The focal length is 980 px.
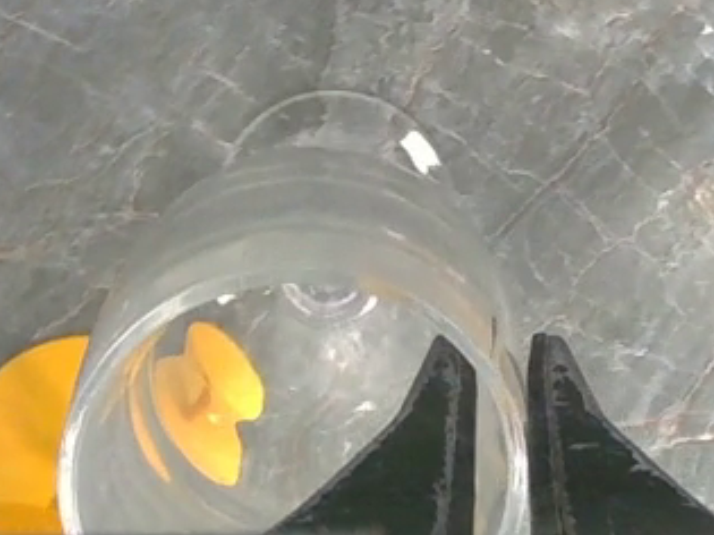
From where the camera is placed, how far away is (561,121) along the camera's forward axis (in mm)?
294

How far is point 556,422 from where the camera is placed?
0.102m

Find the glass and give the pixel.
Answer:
[279,279]

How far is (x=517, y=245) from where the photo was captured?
305 mm

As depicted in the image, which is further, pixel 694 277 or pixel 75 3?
pixel 694 277

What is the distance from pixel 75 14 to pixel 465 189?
0.393ft

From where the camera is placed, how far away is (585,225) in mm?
303

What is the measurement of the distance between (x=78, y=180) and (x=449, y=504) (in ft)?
0.763

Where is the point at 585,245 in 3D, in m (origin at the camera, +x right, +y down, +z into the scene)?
(0.073, -0.007, 0.305)

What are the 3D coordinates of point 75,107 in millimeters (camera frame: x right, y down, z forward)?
(-77, -45, 291)

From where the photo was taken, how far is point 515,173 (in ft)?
0.978

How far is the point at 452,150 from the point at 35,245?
0.405ft

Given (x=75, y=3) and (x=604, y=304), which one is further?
(x=604, y=304)

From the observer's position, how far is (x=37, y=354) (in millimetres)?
308

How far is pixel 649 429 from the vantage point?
0.322 meters

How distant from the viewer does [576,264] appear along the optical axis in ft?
1.006
